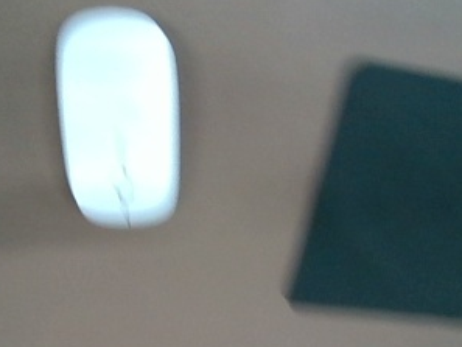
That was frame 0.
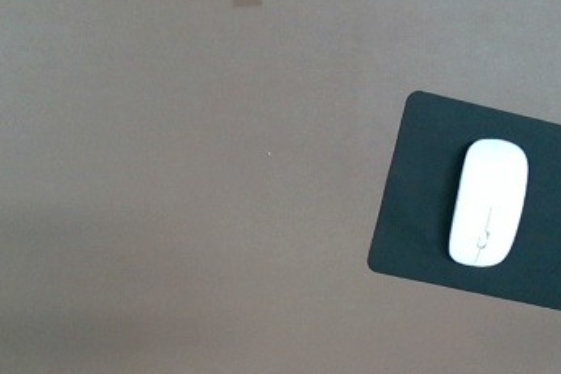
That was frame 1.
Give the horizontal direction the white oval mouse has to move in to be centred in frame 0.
right

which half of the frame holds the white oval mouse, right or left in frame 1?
right

